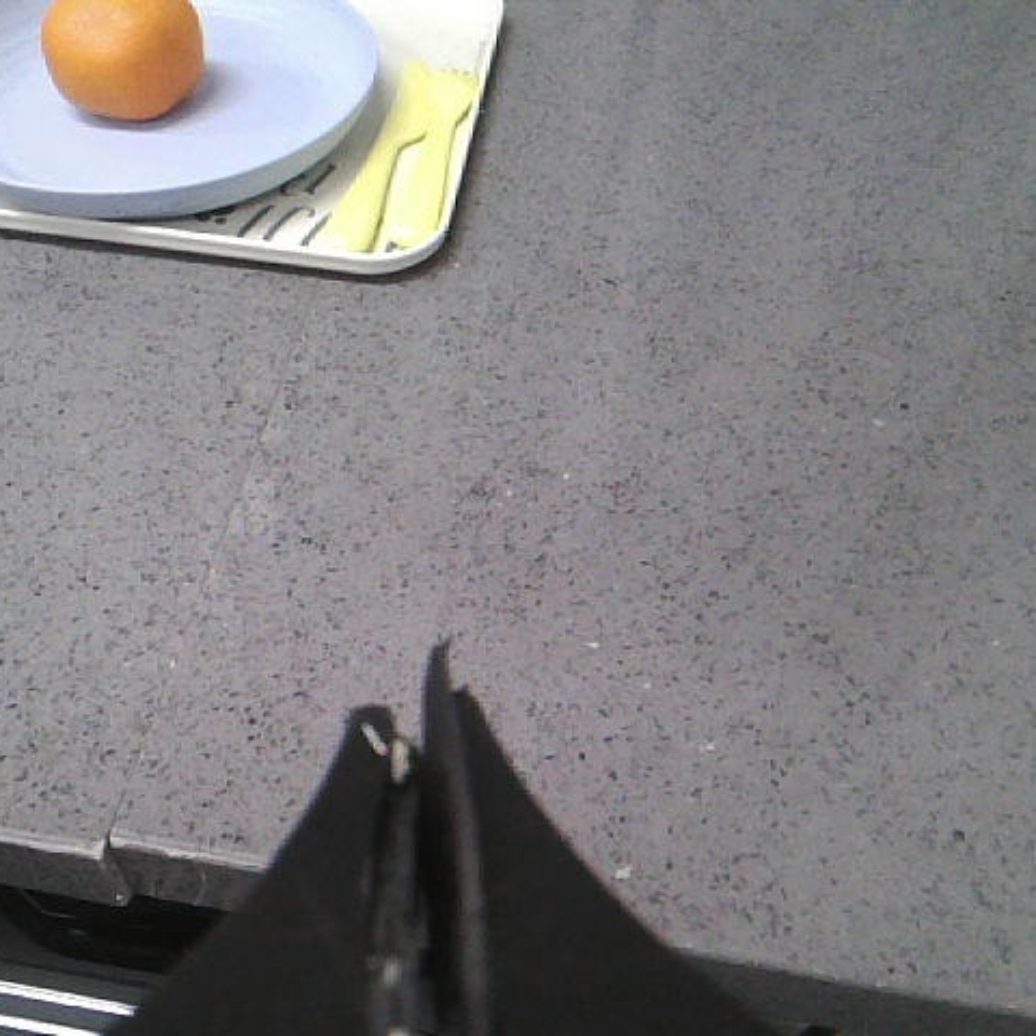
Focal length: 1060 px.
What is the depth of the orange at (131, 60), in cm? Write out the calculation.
Real size ≈ 7.2 cm
Opposite edges: (46, 60), (203, 60)
Size in the image = 203 - 46 = 157 px
Depth = focal length × real size / size in the image = 1060 × 7.2 / 157 = 48.6 cm
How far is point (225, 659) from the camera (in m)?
0.331
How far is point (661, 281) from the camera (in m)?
0.454
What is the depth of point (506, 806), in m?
0.089
